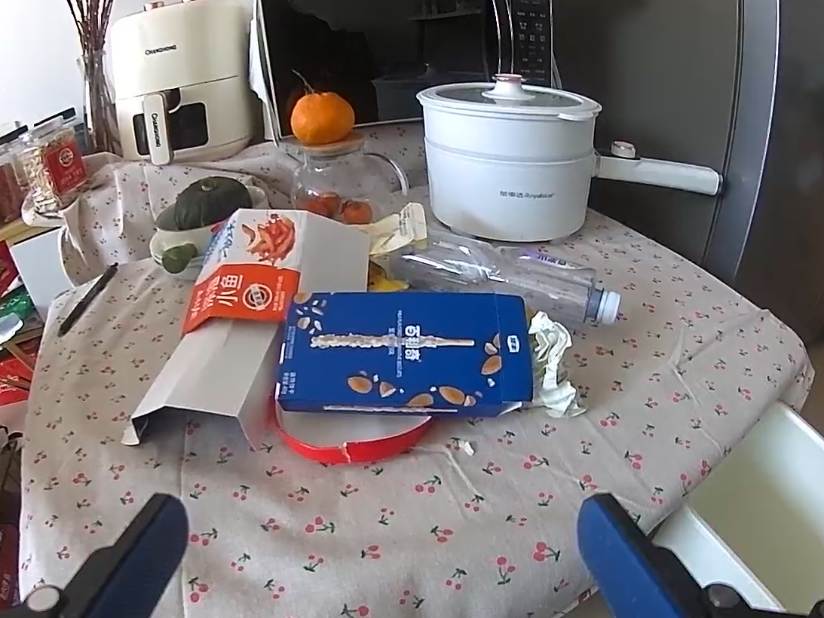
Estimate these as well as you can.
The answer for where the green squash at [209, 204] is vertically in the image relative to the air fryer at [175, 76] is down.
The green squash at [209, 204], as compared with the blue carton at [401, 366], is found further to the left in the image.
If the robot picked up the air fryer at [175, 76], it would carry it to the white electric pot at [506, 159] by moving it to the right in the frame.
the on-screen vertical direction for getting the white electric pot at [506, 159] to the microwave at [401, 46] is up
